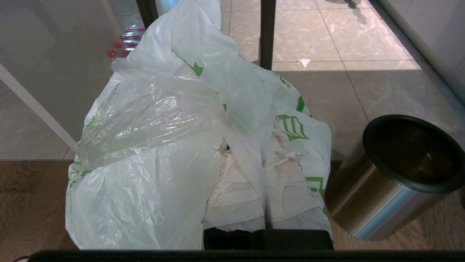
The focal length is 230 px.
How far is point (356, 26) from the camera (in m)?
1.484
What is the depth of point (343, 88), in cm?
111.0
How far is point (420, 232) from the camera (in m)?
0.717
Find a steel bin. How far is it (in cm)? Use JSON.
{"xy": [396, 178], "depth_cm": 49.0}
